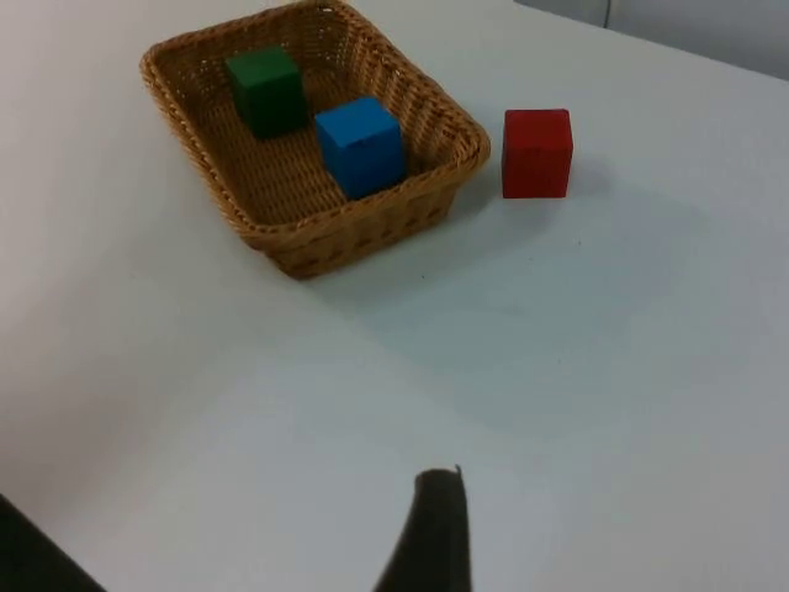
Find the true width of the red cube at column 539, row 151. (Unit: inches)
2.0 in
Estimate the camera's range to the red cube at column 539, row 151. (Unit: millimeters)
556 mm
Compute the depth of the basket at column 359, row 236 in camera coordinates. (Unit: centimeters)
52.7 cm
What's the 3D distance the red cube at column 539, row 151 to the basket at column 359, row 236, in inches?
5.9 in
